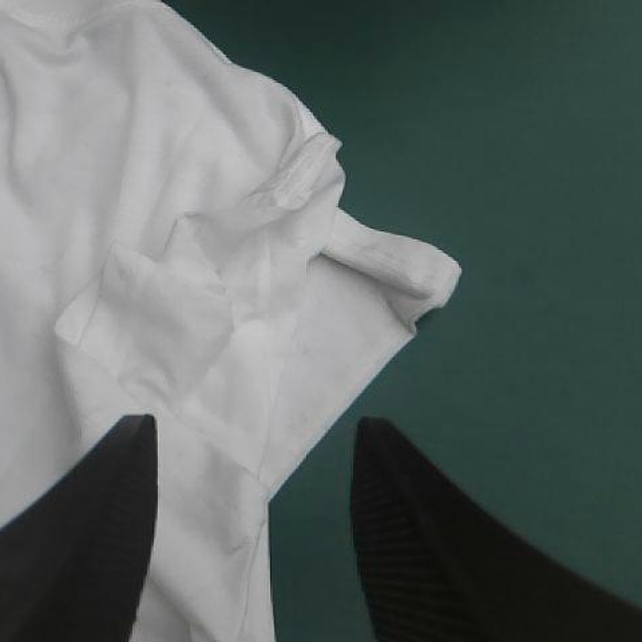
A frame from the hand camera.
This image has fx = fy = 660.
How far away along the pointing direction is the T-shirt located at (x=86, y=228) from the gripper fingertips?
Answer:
About 212mm.
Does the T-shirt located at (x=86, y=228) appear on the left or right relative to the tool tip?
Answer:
Left.
